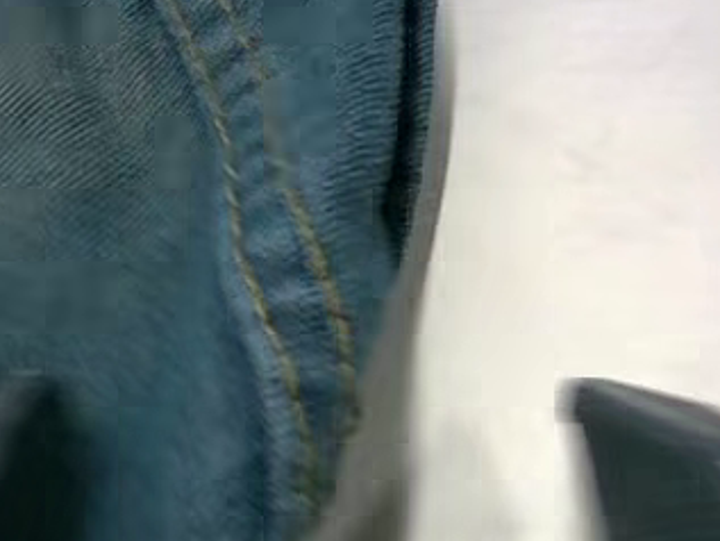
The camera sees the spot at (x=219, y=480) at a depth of 0.089 metres.
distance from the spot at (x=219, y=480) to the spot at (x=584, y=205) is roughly 0.082 metres
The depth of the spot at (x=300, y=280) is 0.101 metres.
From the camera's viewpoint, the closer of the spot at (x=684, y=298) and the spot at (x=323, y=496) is the spot at (x=323, y=496).
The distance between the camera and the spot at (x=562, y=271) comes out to 0.138 metres.
